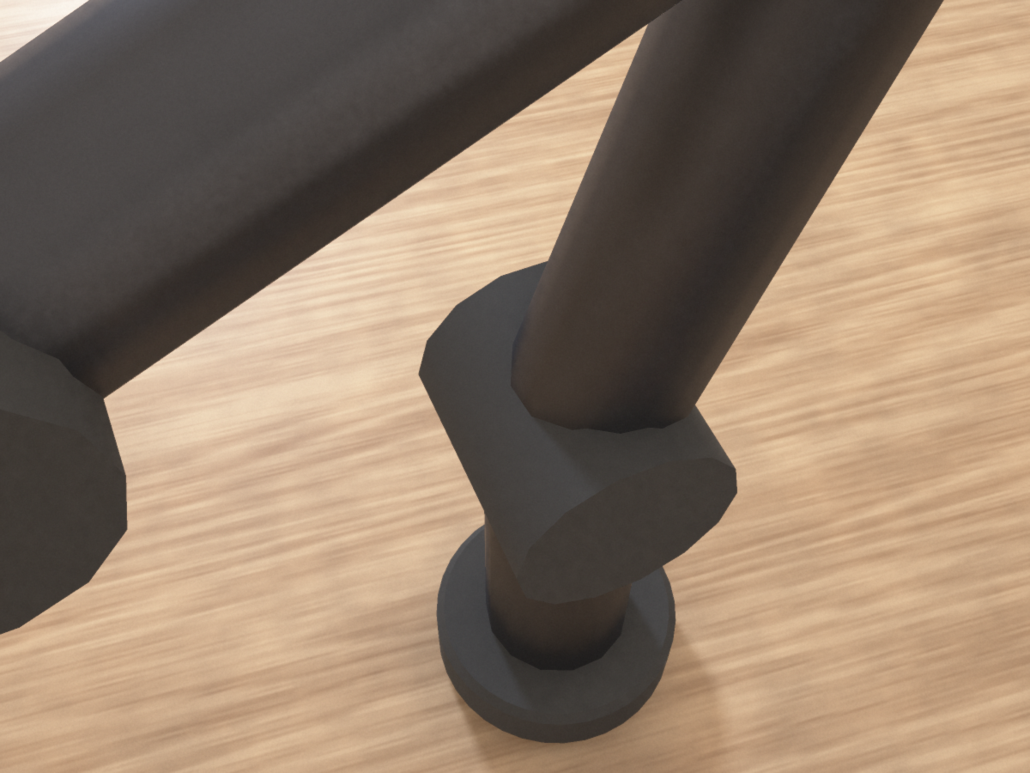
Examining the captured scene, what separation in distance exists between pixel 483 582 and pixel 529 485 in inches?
7.94

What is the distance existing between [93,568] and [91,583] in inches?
16.04

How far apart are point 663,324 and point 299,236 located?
162 millimetres

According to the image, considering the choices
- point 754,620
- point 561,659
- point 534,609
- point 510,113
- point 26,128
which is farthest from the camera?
point 754,620

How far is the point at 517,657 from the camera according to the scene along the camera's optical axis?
60.0 centimetres

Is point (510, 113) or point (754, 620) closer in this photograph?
point (510, 113)

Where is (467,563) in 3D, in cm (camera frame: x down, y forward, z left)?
(9.3, 63.2, 2.5)

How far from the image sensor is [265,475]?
2.301 feet

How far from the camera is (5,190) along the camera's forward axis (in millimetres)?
238

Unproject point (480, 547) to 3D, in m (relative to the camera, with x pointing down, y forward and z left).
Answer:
(0.085, 0.637, 0.018)

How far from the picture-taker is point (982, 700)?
628 mm

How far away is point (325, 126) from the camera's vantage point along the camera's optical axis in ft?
0.797

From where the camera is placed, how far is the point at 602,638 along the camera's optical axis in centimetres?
58.1

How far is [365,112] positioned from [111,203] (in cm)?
5.4

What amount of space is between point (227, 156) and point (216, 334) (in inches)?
21.11

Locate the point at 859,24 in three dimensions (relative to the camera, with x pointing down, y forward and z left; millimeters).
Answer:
(-94, 311, -89)

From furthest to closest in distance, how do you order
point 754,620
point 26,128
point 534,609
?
point 754,620 > point 534,609 > point 26,128

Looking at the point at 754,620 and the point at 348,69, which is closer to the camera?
the point at 348,69

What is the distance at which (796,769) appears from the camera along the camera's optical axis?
606 millimetres

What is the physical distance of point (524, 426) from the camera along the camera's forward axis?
442 millimetres

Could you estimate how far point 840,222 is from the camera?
0.823m

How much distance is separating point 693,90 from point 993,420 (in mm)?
472

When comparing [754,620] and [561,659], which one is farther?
[754,620]
